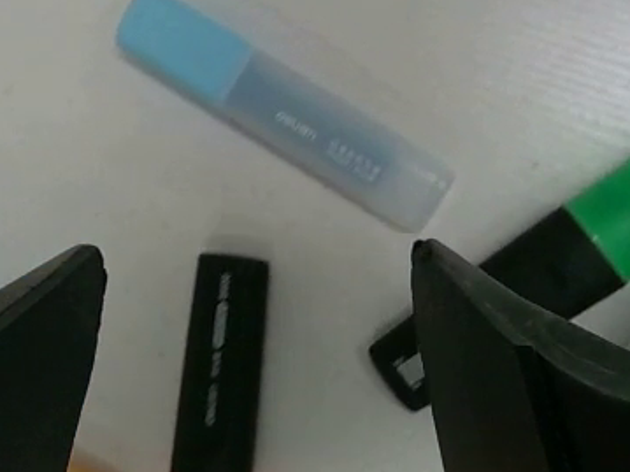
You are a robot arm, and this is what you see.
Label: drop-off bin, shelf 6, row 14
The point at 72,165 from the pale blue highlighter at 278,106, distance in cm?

approximately 8.3 cm

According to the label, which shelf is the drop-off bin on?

Shelf 6

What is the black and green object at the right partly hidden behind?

It is partly hidden behind the dark gripper finger on the right.

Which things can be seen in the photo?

There is a pale blue case or marker, a black bar-shaped item with light lettering, a black and green item, an orange patch at the bottom edge, and two dark gripper fingers.

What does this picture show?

A close view from a gripper shows a few small stationery-like items lying on a pale surface.

